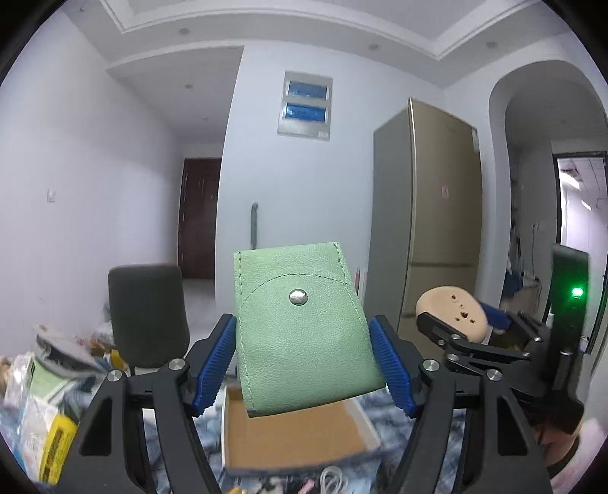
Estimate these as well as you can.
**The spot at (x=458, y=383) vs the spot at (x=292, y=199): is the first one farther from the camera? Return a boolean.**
false

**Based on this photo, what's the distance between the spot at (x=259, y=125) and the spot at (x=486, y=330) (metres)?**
1.45 metres

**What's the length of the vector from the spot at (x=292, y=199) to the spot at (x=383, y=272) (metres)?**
0.67 metres

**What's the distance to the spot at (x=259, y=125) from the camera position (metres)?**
1.24 metres

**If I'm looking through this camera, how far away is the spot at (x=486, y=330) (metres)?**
0.17 metres

